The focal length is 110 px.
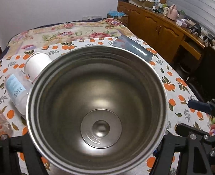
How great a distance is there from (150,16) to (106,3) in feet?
3.39

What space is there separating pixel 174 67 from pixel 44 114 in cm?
159.7

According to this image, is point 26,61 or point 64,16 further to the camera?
point 64,16

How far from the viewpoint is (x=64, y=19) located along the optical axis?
1.66 metres

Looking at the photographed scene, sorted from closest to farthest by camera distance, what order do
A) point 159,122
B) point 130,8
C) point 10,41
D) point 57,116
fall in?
point 159,122, point 57,116, point 10,41, point 130,8

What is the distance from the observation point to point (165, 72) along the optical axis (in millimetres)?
309

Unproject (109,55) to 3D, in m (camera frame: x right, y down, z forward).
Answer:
(0.002, -0.031, 0.106)

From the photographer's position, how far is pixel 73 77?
0.367 feet

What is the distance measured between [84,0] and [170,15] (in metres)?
1.50

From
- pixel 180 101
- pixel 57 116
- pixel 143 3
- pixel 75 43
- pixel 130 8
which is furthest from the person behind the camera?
pixel 130 8

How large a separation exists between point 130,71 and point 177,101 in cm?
21.1

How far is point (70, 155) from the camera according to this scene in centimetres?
7.7

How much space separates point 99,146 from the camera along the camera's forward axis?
10.6cm

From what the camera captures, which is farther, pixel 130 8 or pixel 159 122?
pixel 130 8

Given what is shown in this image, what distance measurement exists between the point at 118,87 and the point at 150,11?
1.73 meters

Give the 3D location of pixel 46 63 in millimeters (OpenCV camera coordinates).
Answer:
(-116, -45, 180)

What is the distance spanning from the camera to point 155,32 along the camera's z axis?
130.3cm

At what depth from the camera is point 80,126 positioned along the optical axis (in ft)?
0.39

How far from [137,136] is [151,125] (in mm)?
19

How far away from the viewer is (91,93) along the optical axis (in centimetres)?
12.6

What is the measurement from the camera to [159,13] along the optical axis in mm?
1278

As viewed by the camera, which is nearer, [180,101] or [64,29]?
[180,101]

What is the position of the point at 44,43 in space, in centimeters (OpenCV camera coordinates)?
(-54.9, -37.6, 77.8)
